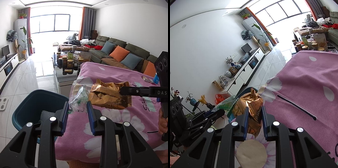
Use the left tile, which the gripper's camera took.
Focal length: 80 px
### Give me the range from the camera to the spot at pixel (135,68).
Maybe 1357 mm.

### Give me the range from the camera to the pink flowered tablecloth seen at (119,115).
Maybe 187 mm.

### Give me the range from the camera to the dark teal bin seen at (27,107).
Maybe 259 mm.

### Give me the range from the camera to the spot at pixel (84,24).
Maybe 2749 mm.

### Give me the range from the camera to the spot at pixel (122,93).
Maybe 152 mm.

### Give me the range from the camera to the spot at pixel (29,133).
Maybe 46 mm.

